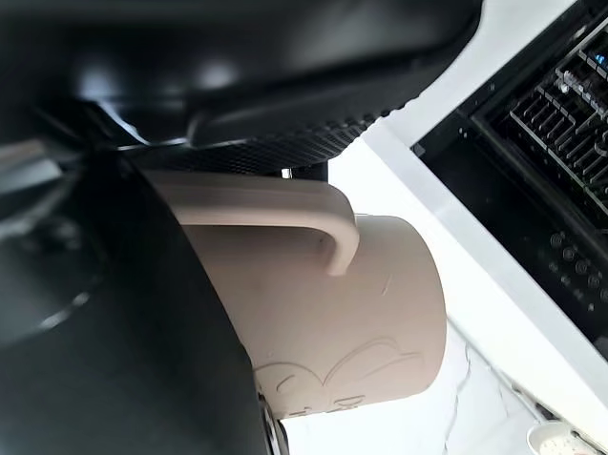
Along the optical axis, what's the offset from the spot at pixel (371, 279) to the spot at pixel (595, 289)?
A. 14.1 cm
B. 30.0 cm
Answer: B
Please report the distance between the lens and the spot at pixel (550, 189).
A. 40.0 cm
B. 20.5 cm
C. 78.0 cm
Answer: A
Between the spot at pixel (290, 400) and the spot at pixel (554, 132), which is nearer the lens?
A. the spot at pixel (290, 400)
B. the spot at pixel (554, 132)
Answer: A
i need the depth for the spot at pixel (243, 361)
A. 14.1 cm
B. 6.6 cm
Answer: B
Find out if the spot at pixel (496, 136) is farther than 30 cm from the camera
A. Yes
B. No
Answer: A
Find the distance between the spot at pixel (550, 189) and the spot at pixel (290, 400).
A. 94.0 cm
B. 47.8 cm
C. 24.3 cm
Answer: B
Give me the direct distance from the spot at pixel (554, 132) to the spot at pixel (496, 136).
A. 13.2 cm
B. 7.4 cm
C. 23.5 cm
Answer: B
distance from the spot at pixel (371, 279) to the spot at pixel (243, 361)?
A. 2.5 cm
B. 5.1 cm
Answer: B
